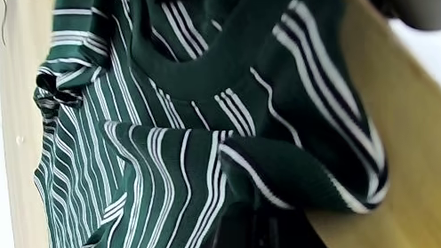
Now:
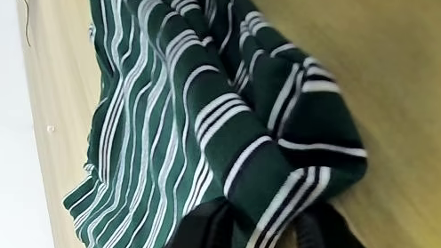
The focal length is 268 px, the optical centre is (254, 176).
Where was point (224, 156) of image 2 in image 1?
moved
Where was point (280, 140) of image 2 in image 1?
moved
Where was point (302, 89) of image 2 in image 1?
moved
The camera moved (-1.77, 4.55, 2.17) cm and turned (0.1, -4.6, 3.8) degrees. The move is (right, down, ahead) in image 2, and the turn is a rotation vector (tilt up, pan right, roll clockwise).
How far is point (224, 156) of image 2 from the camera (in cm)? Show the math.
Same point in image 1: it moved, so can't triangulate
Depth by eye ≈ 8.5 cm
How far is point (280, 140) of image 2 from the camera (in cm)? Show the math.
Same point in image 1: it moved, so can't triangulate
Depth by eye ≈ 8.2 cm
